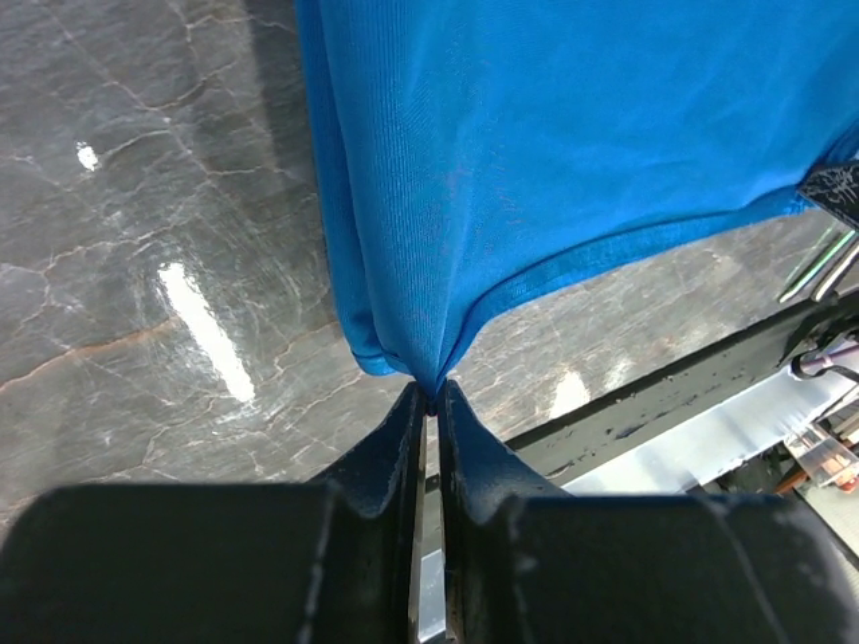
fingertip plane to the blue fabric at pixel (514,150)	5 centimeters
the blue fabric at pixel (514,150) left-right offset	2 centimeters to the right
